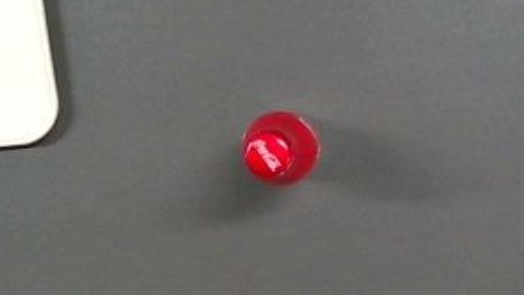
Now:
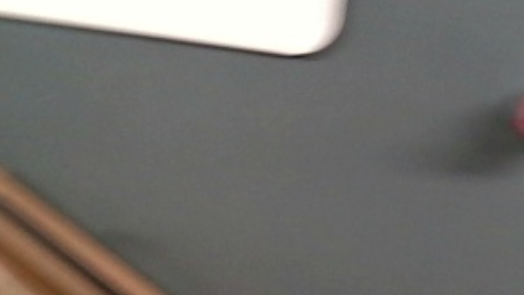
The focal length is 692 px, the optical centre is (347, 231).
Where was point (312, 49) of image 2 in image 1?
[45, 132]
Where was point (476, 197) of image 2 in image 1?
[248, 238]
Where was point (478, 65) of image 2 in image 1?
[211, 108]
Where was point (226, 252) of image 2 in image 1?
out of view
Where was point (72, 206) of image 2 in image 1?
out of view
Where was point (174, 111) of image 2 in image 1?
out of view
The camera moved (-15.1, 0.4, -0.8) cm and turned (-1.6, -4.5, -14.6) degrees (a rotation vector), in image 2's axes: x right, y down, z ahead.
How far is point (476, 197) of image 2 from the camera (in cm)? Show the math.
Same point in image 1: (248, 238)
Lens distortion: small
Corrected for the turn = (248, 238) rotated by (1.6, 4.5, 14.6) degrees = (306, 201)
Shift in x = 306 - 476 = -170 px
Pixels from centre = 306 - 347 = -41 px
Depth = (focal length * move right - pixels from centre * move ahead) / shift = (692 * (-15.1) - (-41) * (-0.8)) / (-170) = (-10449.2 - 32.8) / (-170) = -10482 / (-170) = 61.7 cm
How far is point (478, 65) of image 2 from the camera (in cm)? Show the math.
Same point in image 1: (211, 108)
Lens distortion: small
Corrected for the turn = (211, 108) rotated by (1.6, 4.5, 14.6) degrees = (303, 66)
Shift in x = 303 - 478 = -175 px
Pixels from centre = 303 - 347 = -44 px
Depth = (focal length * move right - pixels from centre * move ahead) / shift = (692 * (-15.1) - (-44) * (-0.8)) / (-175) = (-10449.2 - 35.2) / (-175) = -10484.4 / (-175) = 59.9 cm
